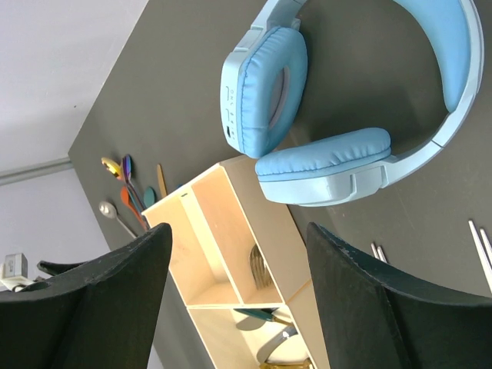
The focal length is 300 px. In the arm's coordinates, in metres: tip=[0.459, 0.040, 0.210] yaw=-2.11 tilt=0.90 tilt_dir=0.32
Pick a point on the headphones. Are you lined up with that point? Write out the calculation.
Headphones: at (337, 169)
Going straight down, the gripper lands at: (333, 182)
Gap right in the image ≈ 0.000 m
Gap up in the image ≈ 0.009 m
Image right, in the arm's axes = (cos(yaw), sin(yaw)) = (cos(-2.11), sin(-2.11)) = (-0.513, -0.858)
Image up, in the arm's axes = (-sin(yaw), cos(yaw)) = (0.858, -0.513)
Move = gap right * image right + gap up * image up = 0.000 * (-0.513, -0.858) + 0.009 * (0.858, -0.513) = (0.008, -0.005) m
Target = tip + move = (0.459, 0.040) + (0.008, -0.005) = (0.467, 0.035) m
Length of the move = sqrt(0.008^2 + (-0.005)^2) = 0.009 m
Lined up (within 0.02 m)? 0.009 < 0.02, so yes
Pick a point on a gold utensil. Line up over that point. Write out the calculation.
Gold utensil: at (260, 272)
Going straight down, the gripper lands at: (333, 182)
Gap right in the image ≈ -0.116 m
Gap up in the image ≈ -0.165 m
Image right, in the arm's axes = (cos(yaw), sin(yaw)) = (cos(-2.11), sin(-2.11)) = (-0.513, -0.858)
Image up, in the arm's axes = (-sin(yaw), cos(yaw)) = (0.858, -0.513)
Move = gap right * image right + gap up * image up = -0.116 * (-0.513, -0.858) + (-0.165) * (0.858, -0.513) = (-0.082, 0.184) m
Target = tip + move = (0.459, 0.040) + (-0.082, 0.184) = (0.377, 0.224) m
Length of the move = sqrt((-0.082)^2 + 0.184^2) = 0.201 m
Lined up already (within 0.02 m)? 0.201 >= 0.02, so no
